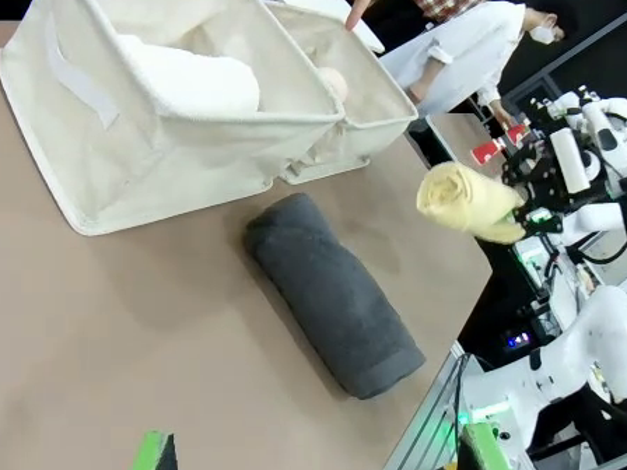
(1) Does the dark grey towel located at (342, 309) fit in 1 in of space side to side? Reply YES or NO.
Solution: NO
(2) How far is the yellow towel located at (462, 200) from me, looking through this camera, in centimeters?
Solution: 59.7
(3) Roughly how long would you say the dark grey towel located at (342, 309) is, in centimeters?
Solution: 20.3
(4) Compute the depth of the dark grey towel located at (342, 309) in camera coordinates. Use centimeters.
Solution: 46.7
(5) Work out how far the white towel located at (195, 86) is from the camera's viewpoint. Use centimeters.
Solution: 44.1
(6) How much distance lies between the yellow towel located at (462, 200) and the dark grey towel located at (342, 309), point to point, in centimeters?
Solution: 24.2
